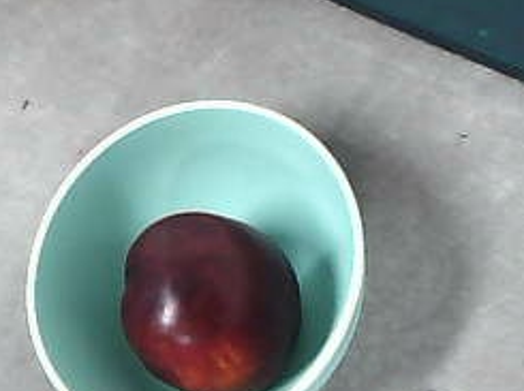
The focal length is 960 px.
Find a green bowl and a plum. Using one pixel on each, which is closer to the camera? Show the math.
Green bowl: pixel (88, 223), depth ≈ 36.0 cm
Plum: pixel (212, 302), depth ≈ 30.9 cm
Comparison: 30.9 < 36.0
Closer: plum
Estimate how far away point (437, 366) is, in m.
0.33
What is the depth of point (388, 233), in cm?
35.1
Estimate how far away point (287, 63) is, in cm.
39.5
